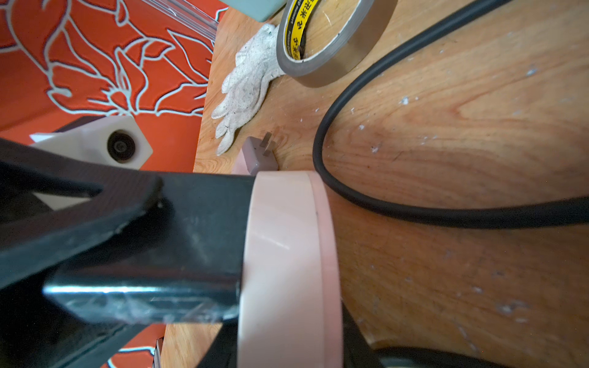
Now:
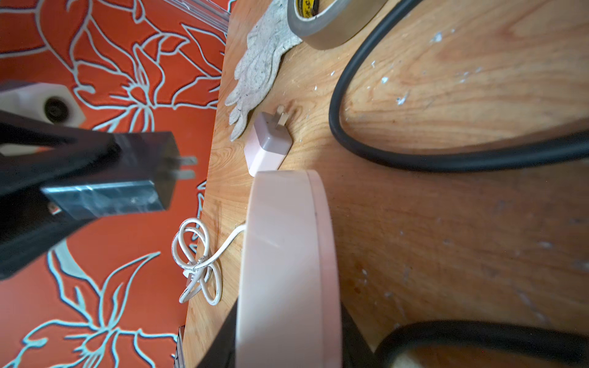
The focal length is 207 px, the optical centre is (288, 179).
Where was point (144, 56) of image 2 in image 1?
[126, 61]
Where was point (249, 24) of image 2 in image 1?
[238, 40]
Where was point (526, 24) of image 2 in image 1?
[469, 108]
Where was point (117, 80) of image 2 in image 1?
[97, 84]
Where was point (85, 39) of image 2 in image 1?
[62, 40]
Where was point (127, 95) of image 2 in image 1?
[107, 99]
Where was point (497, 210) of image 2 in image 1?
[445, 257]
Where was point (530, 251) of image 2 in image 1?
[467, 293]
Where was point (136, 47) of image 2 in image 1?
[118, 50]
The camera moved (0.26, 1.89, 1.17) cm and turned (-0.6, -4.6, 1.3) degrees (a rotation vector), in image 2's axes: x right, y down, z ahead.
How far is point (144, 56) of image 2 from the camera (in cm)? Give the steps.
Same point in image 1: (126, 61)
Lens distortion: small, but non-square pixels can throw off triangulation
Depth ≈ 46.4 cm
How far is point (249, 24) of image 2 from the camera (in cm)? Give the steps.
Same point in image 1: (238, 40)
Lens distortion: small, but non-square pixels can throw off triangulation
Depth ≈ 35.6 cm
